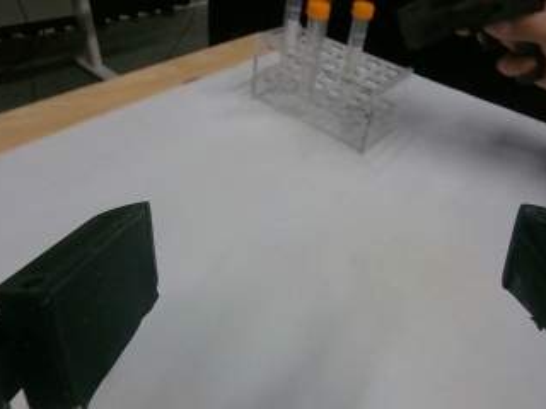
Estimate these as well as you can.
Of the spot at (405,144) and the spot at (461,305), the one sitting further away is the spot at (405,144).
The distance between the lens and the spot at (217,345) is 22.3 cm.
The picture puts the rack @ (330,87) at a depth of 37.9 cm.
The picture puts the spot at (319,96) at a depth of 39.4 cm.
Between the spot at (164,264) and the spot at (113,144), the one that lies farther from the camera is the spot at (113,144).
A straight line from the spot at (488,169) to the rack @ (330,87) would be 19.5 cm long.
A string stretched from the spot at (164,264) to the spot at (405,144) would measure 29.1 cm.
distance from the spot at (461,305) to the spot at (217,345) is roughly 17.3 cm
